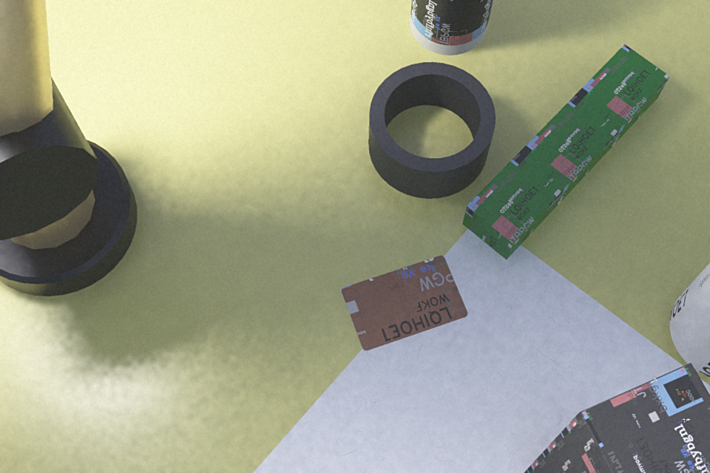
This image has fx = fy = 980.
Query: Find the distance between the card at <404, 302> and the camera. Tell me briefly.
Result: About 75.9 cm.
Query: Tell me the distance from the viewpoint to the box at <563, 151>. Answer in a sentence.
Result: It's about 77.2 cm away.
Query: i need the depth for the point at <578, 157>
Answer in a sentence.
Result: I'd estimate 77.0 cm.
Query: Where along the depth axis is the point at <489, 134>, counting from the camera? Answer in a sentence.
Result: The depth is 76.5 cm.
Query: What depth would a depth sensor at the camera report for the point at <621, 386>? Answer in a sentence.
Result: I'd estimate 73.4 cm.
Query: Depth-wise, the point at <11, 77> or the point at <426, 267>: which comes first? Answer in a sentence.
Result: The point at <11, 77> is nearer.
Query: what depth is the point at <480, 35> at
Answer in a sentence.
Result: The camera is 84.1 cm from the point at <480, 35>.
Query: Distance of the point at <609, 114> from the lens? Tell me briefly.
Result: Close to 78.5 cm.
